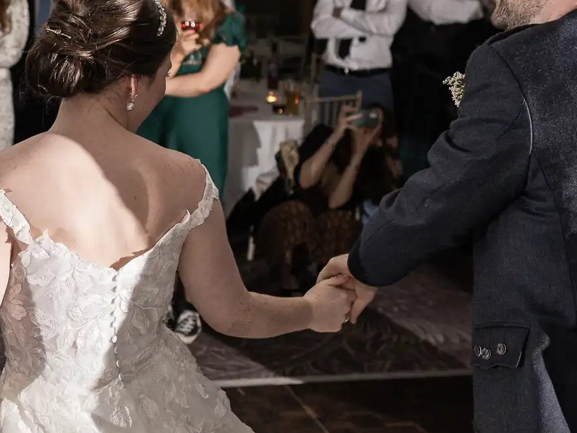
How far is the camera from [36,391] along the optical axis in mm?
2181

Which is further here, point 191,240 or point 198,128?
point 198,128

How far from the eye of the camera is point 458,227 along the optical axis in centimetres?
196

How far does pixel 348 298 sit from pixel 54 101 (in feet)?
2.17

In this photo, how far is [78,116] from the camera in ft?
7.06

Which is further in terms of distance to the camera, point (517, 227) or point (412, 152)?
point (412, 152)

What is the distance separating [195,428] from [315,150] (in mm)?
3925

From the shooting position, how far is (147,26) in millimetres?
2149

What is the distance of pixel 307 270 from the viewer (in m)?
6.22

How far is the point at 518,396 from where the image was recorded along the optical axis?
1902 millimetres

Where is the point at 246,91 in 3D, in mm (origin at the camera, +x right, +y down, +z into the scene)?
(-223, -652, 7171)

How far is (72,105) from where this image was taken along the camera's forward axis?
216 cm

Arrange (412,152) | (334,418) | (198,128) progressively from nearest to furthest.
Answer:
(334,418)
(198,128)
(412,152)

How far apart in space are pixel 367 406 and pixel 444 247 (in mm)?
2655

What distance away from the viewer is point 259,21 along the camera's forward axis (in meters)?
8.24

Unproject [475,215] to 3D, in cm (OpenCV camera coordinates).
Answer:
(26, 0, 193)

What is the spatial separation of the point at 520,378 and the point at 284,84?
4.89 meters

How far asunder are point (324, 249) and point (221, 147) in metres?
0.79

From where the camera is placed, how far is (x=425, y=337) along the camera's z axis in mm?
5545

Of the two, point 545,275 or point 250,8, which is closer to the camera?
point 545,275

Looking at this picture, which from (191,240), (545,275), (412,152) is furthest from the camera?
(412,152)

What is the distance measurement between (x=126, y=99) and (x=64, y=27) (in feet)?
0.51

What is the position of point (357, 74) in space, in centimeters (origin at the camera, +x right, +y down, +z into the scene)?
(33, -68, 661)
